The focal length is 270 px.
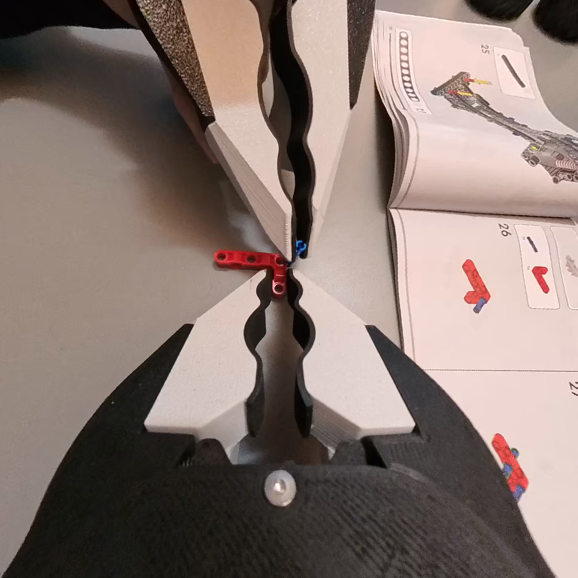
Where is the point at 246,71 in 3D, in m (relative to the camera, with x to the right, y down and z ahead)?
(-0.015, -0.077, 0.099)

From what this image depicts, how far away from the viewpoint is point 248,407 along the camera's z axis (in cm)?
6.9

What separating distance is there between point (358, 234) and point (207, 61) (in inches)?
4.44

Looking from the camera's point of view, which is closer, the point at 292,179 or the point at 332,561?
the point at 332,561

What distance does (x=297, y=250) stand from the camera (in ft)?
0.43

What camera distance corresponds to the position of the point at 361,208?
177 millimetres

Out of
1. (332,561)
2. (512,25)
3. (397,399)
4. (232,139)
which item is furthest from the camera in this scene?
(512,25)

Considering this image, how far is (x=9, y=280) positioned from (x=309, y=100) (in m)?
0.17

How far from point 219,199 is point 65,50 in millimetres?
154

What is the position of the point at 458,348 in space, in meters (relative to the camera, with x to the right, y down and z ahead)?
(0.094, 0.033, 0.155)

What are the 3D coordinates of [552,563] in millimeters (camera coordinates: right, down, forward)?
(123, 128, 129)

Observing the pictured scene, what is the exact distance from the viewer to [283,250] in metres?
0.13

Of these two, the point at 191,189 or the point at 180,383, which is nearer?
the point at 180,383

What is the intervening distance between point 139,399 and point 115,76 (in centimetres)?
22.0

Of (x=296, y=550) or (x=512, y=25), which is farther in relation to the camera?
(x=512, y=25)

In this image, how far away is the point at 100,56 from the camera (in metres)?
0.19

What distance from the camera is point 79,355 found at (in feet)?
0.43

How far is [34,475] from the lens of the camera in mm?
114

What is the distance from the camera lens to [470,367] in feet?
0.50

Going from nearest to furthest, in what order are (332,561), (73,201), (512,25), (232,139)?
(332,561) → (232,139) → (73,201) → (512,25)

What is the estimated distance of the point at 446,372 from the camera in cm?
15.0

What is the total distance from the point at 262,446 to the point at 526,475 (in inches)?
5.23

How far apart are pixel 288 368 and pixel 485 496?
97 millimetres
